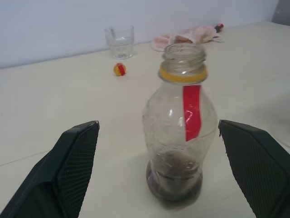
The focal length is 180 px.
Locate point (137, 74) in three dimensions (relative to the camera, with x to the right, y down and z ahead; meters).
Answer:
(-0.015, -0.084, 0.422)

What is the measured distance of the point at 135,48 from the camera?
564 mm

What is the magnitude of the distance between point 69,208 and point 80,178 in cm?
1.1

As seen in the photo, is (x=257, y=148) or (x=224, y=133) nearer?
(x=257, y=148)

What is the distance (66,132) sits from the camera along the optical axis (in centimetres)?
7.7

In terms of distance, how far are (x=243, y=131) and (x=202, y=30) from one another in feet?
1.877

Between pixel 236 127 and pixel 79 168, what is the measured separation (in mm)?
73

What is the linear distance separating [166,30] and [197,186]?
1.871 feet

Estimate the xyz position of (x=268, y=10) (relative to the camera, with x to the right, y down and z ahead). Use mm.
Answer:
(550, -443, 779)

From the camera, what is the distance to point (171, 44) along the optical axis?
0.536 m

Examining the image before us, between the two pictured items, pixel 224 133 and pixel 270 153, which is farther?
pixel 224 133

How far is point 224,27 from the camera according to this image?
711 mm

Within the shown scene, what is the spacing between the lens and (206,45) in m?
0.553

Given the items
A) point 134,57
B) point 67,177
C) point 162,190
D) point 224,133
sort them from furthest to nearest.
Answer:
1. point 134,57
2. point 162,190
3. point 224,133
4. point 67,177

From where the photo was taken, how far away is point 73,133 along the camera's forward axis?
3.00 inches

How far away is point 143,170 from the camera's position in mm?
216

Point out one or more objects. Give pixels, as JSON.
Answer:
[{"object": "bottle", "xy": [180, 136]}]

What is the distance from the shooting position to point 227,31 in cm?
66.7
